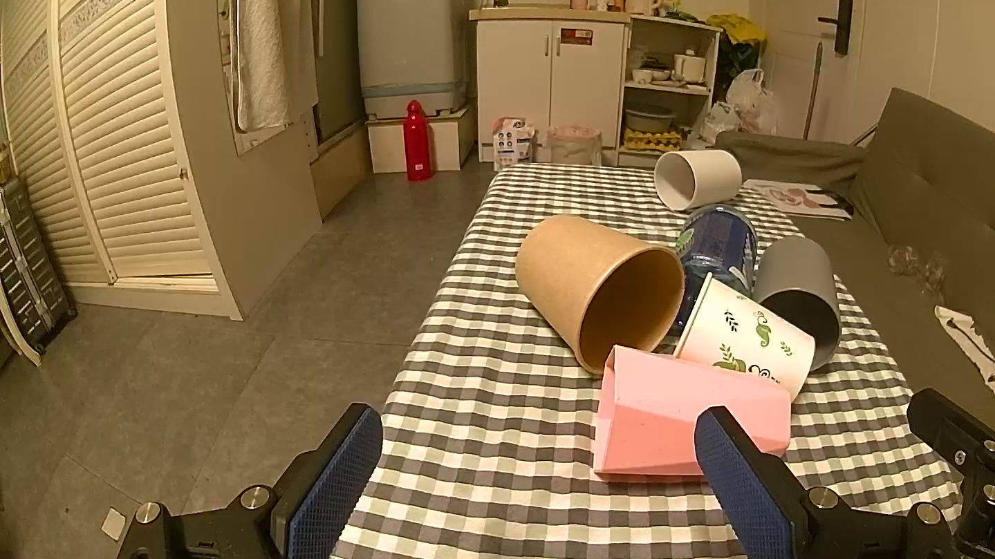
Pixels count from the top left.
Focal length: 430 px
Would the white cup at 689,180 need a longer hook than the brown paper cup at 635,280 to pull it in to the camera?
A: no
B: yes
B
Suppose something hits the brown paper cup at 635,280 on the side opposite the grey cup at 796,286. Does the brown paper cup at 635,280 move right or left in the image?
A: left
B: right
B
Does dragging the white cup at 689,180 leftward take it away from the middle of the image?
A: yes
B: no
B
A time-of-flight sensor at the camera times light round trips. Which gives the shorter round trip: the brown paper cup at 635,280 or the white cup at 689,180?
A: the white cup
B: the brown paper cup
B
